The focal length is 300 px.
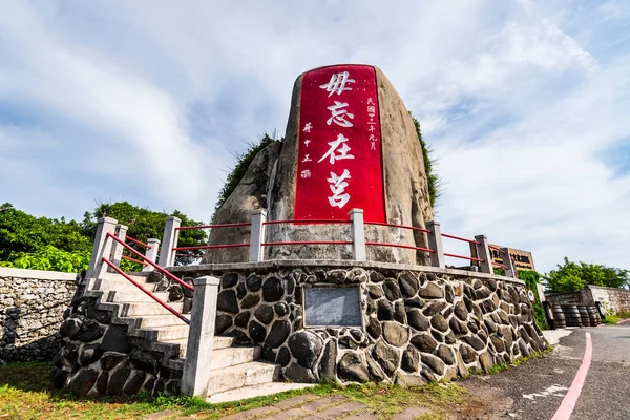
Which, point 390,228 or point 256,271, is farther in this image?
point 390,228

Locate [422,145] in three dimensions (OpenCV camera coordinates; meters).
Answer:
(5.60, -3.36, 15.46)

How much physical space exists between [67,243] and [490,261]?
80.3 ft

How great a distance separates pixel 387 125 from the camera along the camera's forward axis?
33.8 feet

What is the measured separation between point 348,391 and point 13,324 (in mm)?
9399

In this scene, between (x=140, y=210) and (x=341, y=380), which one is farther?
(x=140, y=210)

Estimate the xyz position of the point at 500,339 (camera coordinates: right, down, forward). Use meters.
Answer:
(4.16, 2.91, 6.67)

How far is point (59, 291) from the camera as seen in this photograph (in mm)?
9047

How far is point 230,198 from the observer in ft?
42.5

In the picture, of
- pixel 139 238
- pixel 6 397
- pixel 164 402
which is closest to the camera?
pixel 164 402

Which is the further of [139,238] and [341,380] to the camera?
[139,238]

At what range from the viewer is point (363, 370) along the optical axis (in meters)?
4.97

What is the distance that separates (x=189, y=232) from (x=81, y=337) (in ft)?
80.5

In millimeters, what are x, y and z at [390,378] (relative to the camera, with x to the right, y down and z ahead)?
(1273, 2857, 5035)

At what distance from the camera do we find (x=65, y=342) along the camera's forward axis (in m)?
5.29

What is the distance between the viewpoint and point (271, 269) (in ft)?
19.0

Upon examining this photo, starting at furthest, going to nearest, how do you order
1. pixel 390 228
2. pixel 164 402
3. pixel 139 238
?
pixel 139 238 → pixel 390 228 → pixel 164 402

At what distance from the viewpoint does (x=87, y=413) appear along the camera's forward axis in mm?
3820

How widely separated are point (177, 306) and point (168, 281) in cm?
70

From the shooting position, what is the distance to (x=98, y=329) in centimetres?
505

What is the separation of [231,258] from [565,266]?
41911 millimetres

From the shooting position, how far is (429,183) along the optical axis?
15.3 metres

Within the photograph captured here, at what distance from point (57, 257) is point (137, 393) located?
30.6 feet
